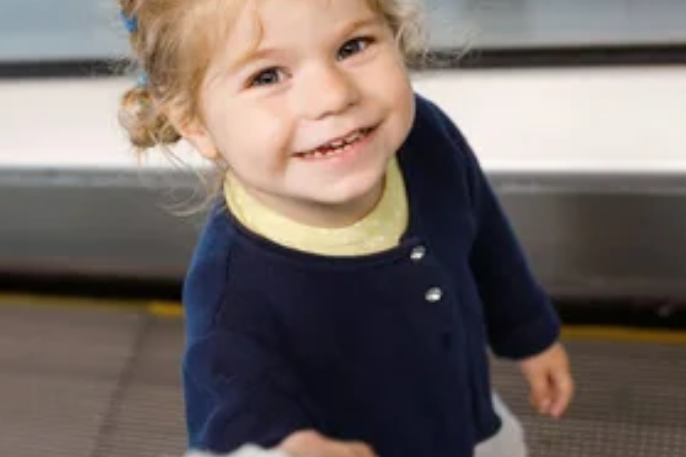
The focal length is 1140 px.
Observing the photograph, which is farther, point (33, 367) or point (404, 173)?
point (33, 367)

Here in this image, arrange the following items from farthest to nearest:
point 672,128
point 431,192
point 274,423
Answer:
1. point 672,128
2. point 431,192
3. point 274,423

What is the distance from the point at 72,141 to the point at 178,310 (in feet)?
1.21

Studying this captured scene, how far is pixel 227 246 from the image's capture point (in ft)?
2.97

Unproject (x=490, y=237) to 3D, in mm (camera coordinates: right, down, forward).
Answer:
(143, 8, 1113)

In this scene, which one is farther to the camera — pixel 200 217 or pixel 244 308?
pixel 200 217

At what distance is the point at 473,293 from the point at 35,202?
103 cm

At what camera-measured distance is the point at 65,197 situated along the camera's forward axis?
1828 mm

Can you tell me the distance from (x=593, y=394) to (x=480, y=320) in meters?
0.68

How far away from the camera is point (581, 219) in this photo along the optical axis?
5.30ft

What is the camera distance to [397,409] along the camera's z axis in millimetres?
956

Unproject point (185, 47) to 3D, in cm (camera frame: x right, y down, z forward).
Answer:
(-11, -13, 82)

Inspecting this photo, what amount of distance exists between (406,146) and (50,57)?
3.27 feet

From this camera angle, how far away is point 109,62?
5.93ft

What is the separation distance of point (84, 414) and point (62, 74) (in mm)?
551

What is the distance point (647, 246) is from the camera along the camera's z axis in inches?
64.5

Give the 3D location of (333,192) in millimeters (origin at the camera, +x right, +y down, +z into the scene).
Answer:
(-7, -26, 822)

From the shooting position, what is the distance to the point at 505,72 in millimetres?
1619

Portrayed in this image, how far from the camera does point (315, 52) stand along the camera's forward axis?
0.80 meters

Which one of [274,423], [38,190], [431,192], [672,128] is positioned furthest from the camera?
[38,190]

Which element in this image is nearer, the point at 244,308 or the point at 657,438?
the point at 244,308

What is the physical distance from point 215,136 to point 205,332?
150mm

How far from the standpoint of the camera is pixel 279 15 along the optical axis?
2.60 ft
